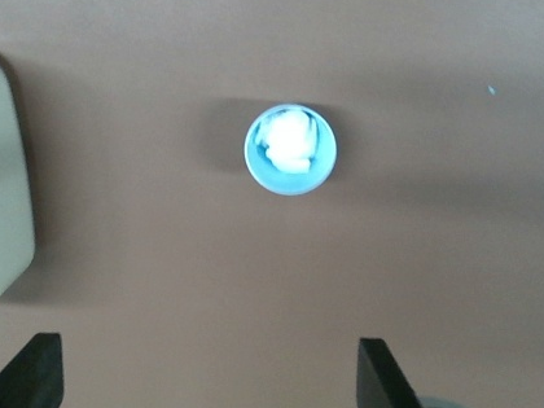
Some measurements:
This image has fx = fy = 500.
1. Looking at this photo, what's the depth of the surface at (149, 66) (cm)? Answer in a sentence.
Along the camera's viewing axis, the surface at (149, 66) is 47.7cm out.
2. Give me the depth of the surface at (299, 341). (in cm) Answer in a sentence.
The estimated depth of the surface at (299, 341) from the camera is 58.7cm.
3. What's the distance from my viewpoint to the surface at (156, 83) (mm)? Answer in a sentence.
The camera sees the surface at (156, 83) at a depth of 483mm.
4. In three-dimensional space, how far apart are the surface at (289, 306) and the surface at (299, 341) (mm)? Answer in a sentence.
Measured point to point, the surface at (289, 306) and the surface at (299, 341) are 47mm apart.
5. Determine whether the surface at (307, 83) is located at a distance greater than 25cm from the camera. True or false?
True
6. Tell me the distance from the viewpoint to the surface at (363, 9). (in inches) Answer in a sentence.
Seen from the camera, the surface at (363, 9) lies at a depth of 18.1in.
